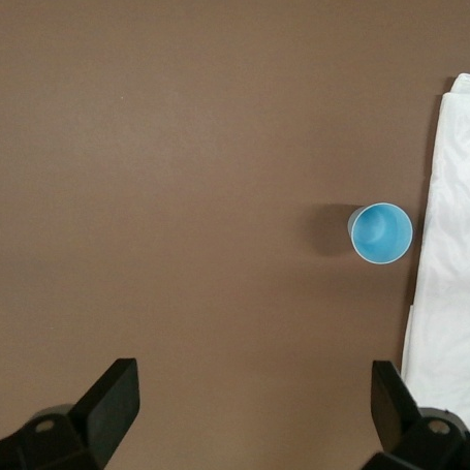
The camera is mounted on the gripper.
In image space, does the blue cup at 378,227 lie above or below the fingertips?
Above.
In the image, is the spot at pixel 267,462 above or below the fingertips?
Below.
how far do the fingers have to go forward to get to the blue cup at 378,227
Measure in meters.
Approx. 0.417 m.
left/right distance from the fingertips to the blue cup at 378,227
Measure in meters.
0.151 m to the right.
